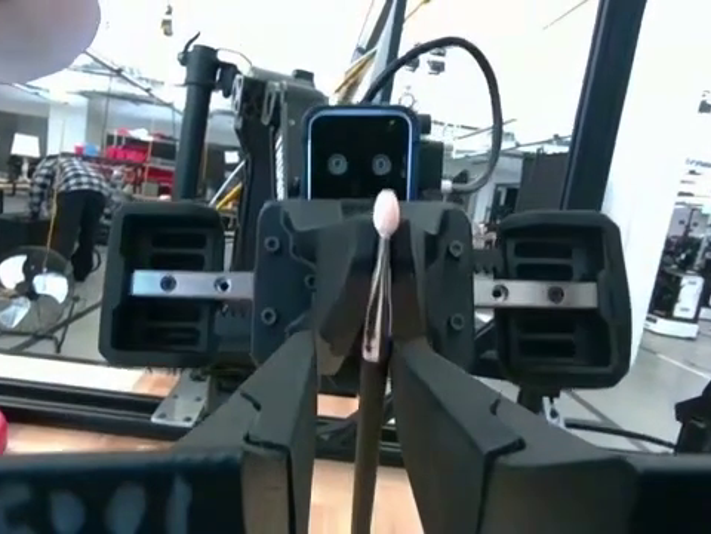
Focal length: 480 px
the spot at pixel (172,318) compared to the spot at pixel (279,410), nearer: The spot at pixel (279,410)
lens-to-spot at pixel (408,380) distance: 9.0 centimetres
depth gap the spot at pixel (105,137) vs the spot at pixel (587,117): 393.5 centimetres
